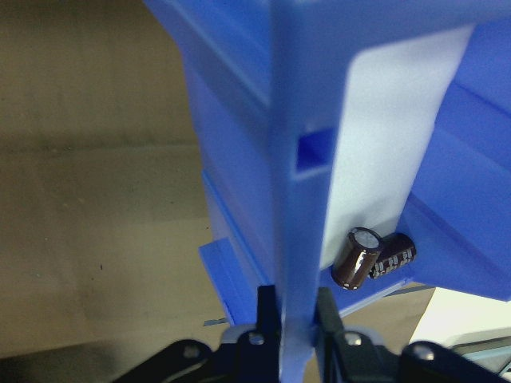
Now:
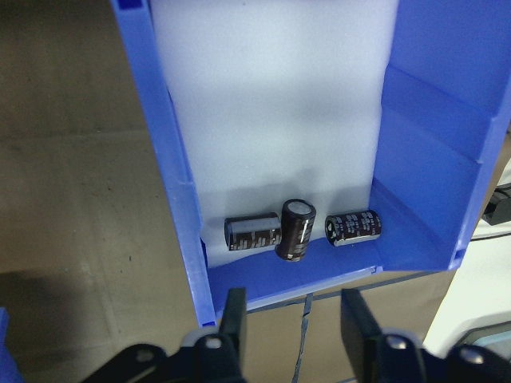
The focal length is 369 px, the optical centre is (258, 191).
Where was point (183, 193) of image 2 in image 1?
moved
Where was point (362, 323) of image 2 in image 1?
on the gripper
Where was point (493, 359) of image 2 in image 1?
on the gripper
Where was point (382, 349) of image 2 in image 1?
on the gripper
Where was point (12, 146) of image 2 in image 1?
out of view
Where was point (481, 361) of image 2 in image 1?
on the gripper
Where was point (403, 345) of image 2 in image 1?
on the gripper
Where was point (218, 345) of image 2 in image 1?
on the gripper
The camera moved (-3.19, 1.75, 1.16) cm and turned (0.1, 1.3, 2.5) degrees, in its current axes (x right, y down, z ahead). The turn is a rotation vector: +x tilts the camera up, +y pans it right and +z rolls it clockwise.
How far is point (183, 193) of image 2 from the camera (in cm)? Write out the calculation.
Match in image 1: it moved, so can't triangulate
Depth by eye ≈ 19.8 cm
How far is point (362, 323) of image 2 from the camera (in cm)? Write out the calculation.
Match in image 1: it moves with the camera, so can't triangulate
Depth by eye ≈ 12.3 cm
